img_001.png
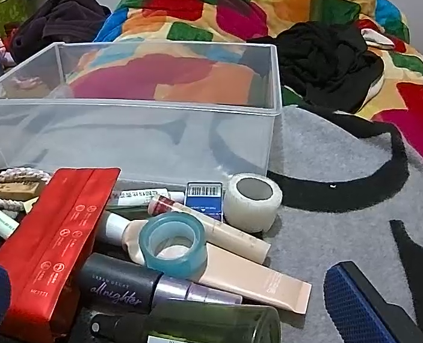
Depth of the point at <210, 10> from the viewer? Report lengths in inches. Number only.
33.9

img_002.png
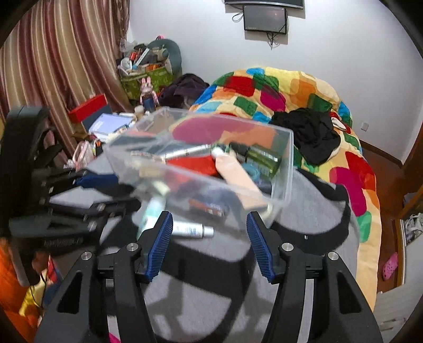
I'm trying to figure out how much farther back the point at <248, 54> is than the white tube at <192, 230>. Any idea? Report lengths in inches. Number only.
42.3

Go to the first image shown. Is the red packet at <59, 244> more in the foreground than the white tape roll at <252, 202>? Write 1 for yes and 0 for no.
1

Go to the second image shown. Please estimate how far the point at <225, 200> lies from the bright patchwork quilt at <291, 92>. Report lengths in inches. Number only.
30.4

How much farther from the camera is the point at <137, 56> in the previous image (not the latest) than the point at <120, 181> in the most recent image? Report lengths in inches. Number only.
5.2

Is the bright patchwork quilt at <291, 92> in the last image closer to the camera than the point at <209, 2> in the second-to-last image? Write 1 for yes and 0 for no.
1

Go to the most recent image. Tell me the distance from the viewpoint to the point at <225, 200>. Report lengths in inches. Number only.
6.5

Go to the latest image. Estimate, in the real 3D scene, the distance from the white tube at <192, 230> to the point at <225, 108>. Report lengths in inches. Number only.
22.3

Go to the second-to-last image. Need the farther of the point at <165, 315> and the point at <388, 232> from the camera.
point at <388, 232>

